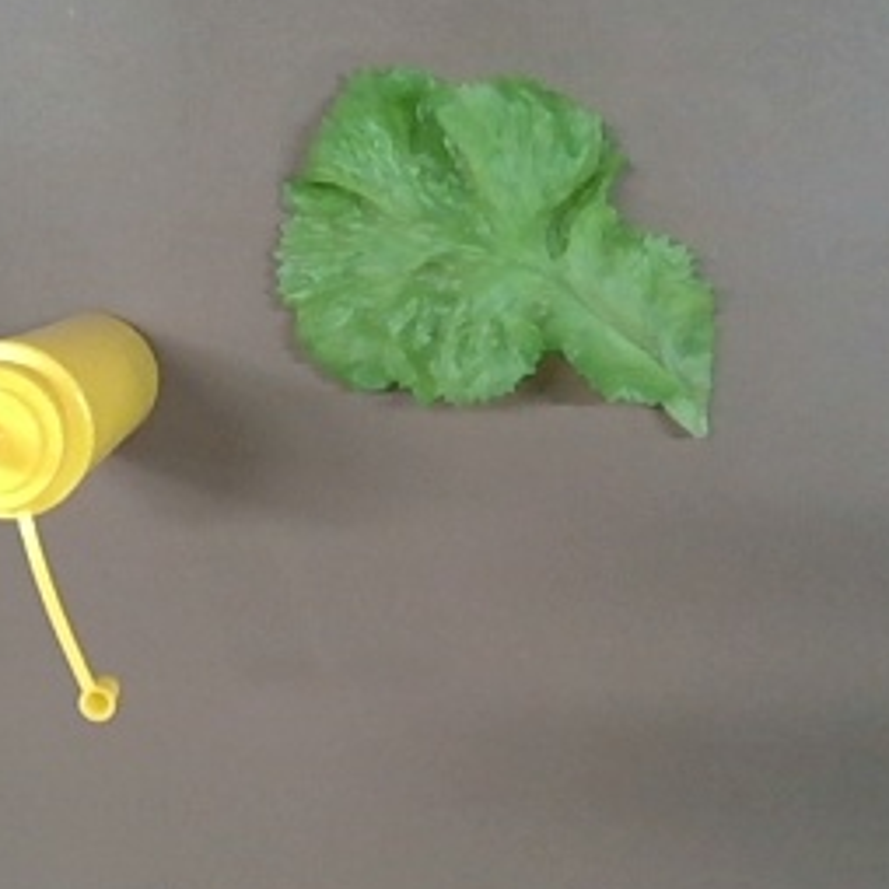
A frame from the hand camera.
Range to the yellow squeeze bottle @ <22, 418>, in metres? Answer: 0.346
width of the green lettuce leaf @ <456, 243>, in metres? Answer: 0.141
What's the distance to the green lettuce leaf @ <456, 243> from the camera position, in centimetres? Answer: 46.7
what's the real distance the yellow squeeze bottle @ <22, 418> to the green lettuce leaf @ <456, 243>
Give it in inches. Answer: 7.4
